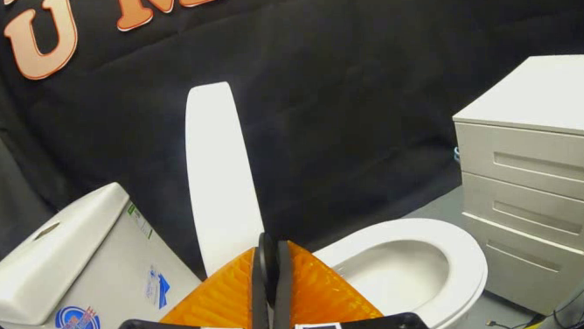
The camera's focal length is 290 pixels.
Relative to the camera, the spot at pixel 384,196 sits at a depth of 127.3 centimetres.
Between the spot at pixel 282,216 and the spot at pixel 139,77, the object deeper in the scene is the spot at pixel 282,216.
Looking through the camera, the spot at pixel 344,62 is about 100.0 centimetres away.
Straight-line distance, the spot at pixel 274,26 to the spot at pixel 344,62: 30.2 centimetres.
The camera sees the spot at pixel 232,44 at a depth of 85.9 centimetres.
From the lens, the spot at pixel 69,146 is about 80.5 centimetres away.
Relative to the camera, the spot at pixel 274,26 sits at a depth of 87.6 centimetres.
